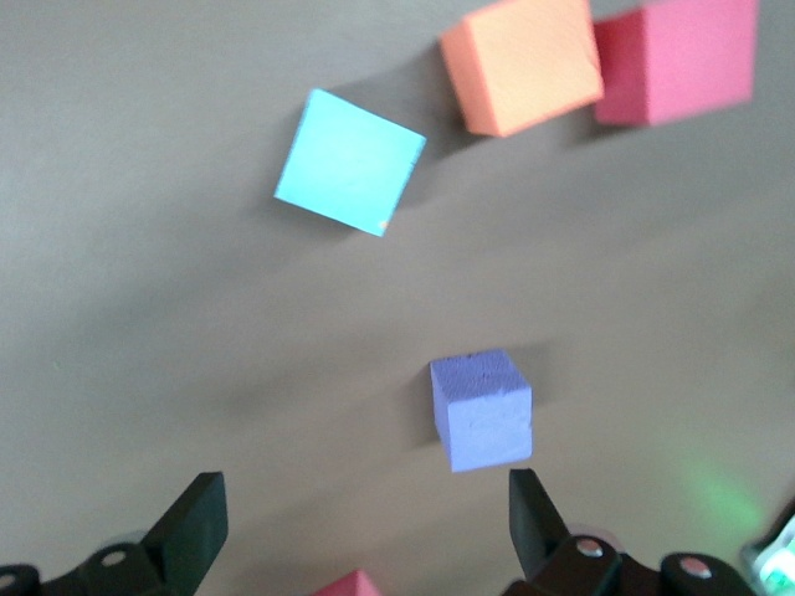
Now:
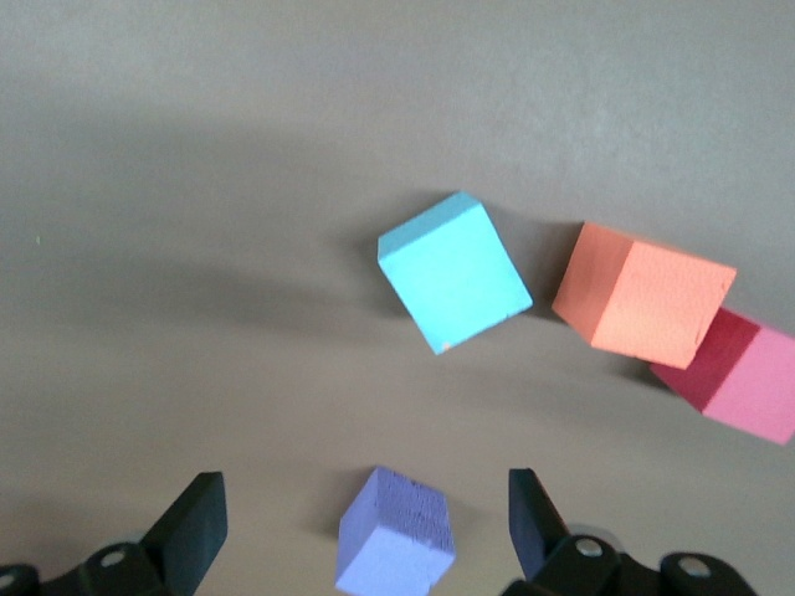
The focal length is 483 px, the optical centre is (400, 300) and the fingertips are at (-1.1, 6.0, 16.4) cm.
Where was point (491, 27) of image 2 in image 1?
out of view
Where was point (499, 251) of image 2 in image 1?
[365, 116]
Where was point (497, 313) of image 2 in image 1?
[403, 167]
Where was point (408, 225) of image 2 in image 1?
[290, 150]
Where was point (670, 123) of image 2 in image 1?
out of view
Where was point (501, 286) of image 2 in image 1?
[389, 143]
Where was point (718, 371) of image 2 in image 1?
[638, 75]
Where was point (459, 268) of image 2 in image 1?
[342, 154]
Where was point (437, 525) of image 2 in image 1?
[504, 375]
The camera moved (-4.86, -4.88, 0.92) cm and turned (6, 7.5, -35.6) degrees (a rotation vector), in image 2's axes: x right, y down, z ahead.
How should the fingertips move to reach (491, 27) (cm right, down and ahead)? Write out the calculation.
In image 1: out of view, so can't triangulate
Depth by eye ≈ 25.9 cm
Right of the camera ≈ 4.9 cm
Down from the camera ≈ -14.8 cm
Offset = (right, down, depth) - fingertips = (4.9, -14.8, 25.9) - (-1.1, 6.0, 16.4) = (6.0, -20.8, 9.5) cm
Is that point where the fingertips would close? no
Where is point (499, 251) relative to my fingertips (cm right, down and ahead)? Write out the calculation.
In image 1: (365, 116)
Lens distortion: small
With the camera's turn undone = (365, 116) rotated by (-6, -7.5, 35.6) degrees = (403, 163)
Disparity in x = 403 - 499 = -96 px
Pixels from centre = 403 - 400 = 3 px
Depth = (focal length * move right - pixels from centre * move ahead) / disparity = (483 * (-4.86) - 3 * 0.92) / (-96) = (-2347.38 - 2.76) / (-96) = -2350.14 / (-96) = 24.5 cm
Right of the camera = (x - centre x) * depth / focal length = (499 - 400) * 24.5 / 483 = 5.0 cm
Down from the camera = (y - centre y) * depth / focal length = (251 - 300) * 24.5 / 483 = -2.5 cm
Offset = (right, down, depth) - fingertips = (5.0, -2.5, 24.5) - (-1.1, 6.0, 16.4) = (6.1, -8.5, 8.1) cm
Is that point where the fingertips would close? no
